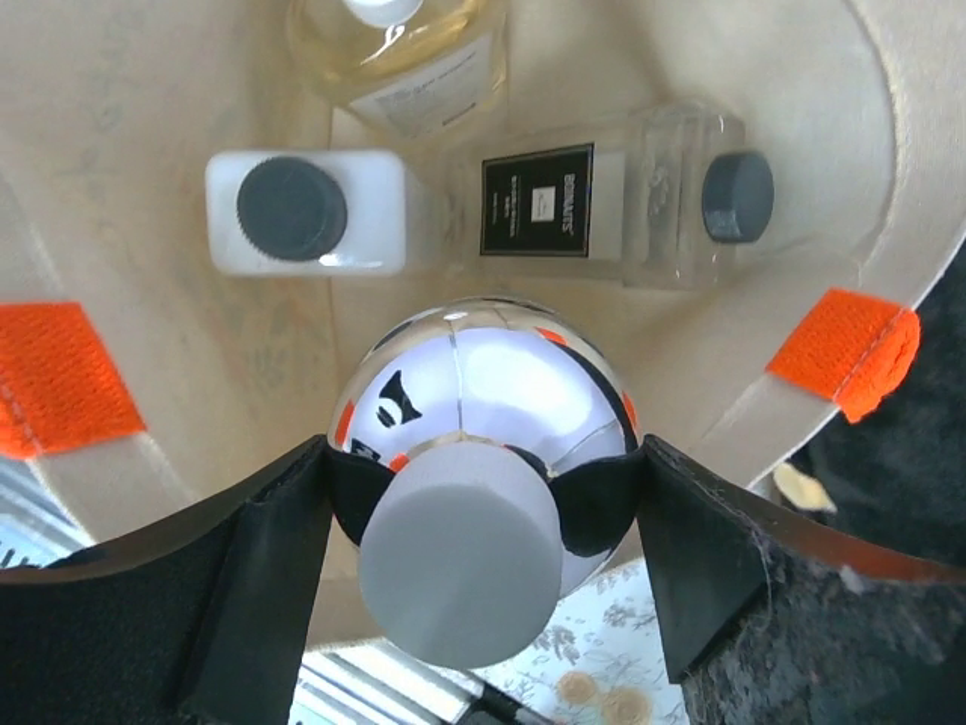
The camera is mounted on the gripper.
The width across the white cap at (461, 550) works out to 3cm.
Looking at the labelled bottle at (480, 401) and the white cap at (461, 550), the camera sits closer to the white cap.
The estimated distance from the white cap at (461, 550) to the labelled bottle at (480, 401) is 4cm.
